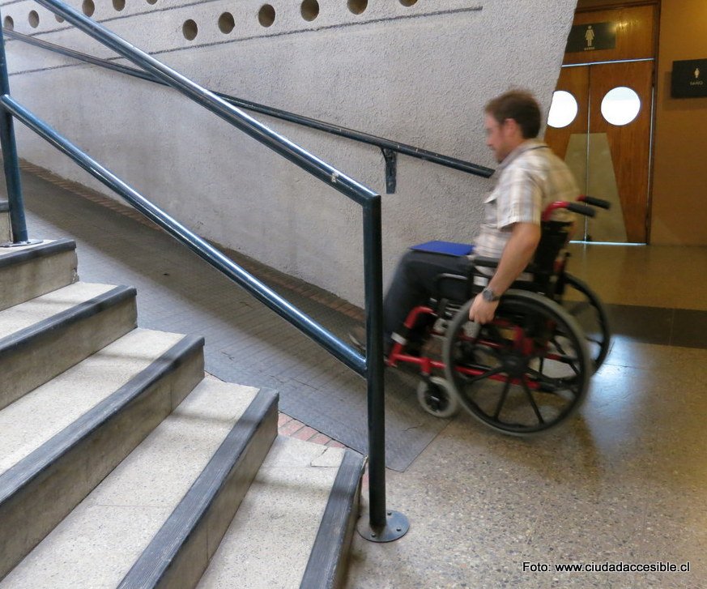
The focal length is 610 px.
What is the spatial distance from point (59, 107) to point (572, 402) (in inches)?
170

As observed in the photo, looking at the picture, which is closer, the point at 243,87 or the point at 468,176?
the point at 468,176

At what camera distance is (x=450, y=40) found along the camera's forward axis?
307 centimetres

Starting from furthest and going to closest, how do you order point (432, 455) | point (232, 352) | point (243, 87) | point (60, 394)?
point (243, 87), point (232, 352), point (432, 455), point (60, 394)

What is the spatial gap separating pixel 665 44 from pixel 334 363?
5.83m

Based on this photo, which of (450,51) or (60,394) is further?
(450,51)

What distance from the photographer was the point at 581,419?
101 inches

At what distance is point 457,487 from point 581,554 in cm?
46

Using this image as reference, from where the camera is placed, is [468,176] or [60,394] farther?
[468,176]

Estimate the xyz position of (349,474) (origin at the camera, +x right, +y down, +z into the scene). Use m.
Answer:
(-0.01, 0.55, 1.87)

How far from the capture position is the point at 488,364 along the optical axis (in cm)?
262

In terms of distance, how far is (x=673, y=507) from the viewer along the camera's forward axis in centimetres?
196

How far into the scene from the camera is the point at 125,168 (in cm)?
443

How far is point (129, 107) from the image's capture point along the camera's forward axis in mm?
4289

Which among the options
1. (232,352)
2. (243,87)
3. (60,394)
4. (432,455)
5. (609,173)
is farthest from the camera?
(609,173)

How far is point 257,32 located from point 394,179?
50.5 inches

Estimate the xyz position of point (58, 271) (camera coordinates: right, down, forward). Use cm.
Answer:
(-108, -8, 223)

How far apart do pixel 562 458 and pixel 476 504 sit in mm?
463

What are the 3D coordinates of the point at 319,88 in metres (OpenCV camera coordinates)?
(-0.20, -1.19, 3.53)

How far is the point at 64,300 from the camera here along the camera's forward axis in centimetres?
204

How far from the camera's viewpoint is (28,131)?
4945 millimetres

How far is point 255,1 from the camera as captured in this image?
365 centimetres

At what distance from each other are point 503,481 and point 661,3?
6.33 m
